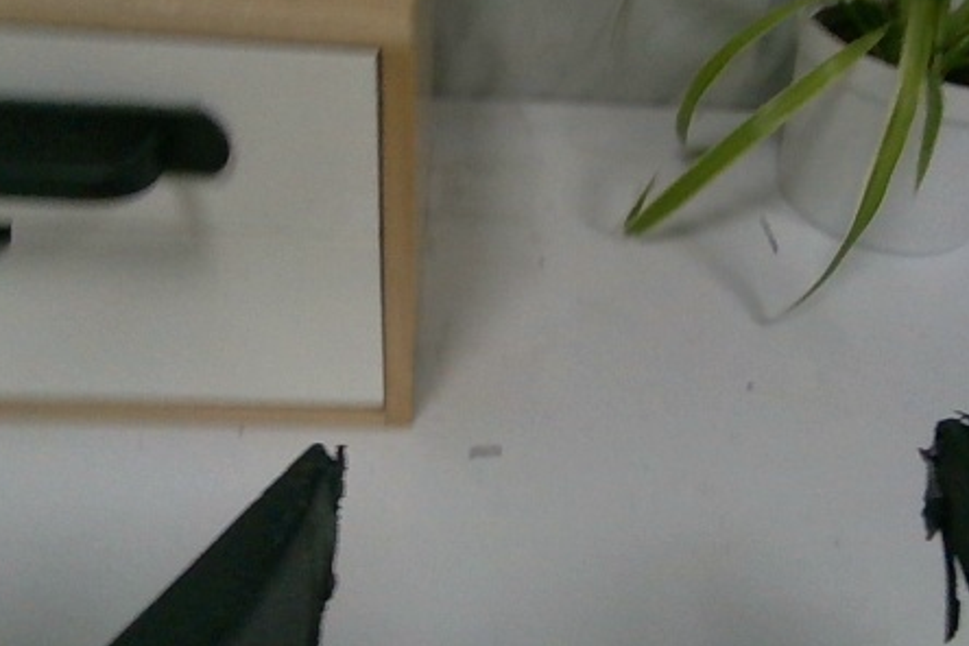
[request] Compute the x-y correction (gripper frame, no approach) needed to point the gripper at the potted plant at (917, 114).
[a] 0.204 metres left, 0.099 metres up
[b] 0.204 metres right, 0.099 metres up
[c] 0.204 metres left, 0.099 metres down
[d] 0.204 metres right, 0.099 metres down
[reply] [d]
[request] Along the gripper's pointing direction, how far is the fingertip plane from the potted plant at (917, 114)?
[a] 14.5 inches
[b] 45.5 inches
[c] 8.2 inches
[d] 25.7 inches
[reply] [a]
